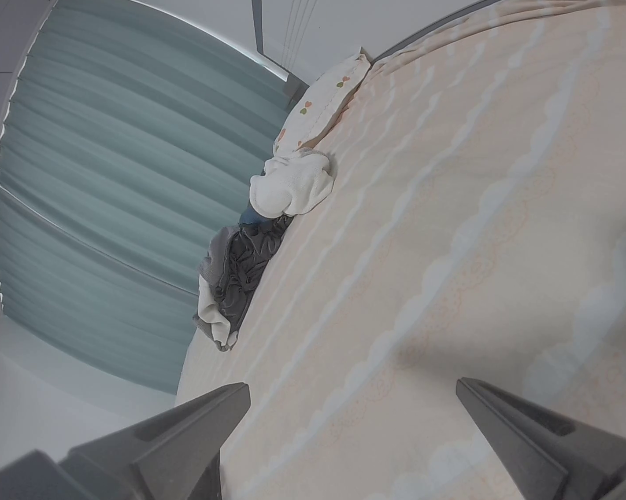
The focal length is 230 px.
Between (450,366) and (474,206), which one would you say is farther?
(474,206)

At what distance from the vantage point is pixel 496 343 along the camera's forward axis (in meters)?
0.074

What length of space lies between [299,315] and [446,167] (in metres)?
0.208

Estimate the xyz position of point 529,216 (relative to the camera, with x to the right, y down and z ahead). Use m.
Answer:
(0.105, -0.020, 0.083)

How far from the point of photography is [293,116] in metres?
0.646

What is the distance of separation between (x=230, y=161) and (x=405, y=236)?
1.560 m

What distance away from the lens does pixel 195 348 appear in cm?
111.3

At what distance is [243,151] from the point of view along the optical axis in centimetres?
145.7

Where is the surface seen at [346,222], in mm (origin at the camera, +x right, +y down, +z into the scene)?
(37, -32, 259)

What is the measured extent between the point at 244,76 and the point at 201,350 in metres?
1.544

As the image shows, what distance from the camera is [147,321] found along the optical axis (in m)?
1.811

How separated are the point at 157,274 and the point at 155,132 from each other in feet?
3.428

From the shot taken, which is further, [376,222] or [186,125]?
[186,125]

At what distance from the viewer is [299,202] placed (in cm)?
38.2

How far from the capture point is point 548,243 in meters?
0.070

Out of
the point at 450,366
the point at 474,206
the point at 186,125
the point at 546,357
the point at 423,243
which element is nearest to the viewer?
the point at 546,357

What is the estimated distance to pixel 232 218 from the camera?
162.8 cm

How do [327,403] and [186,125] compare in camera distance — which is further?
[186,125]

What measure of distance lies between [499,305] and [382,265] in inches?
3.74

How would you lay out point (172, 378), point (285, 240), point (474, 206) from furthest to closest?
point (172, 378) → point (285, 240) → point (474, 206)

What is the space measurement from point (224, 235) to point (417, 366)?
18.64 inches

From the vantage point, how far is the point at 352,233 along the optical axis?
23.5cm

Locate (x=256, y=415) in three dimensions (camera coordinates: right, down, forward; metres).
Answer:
(-0.077, 0.201, 0.239)
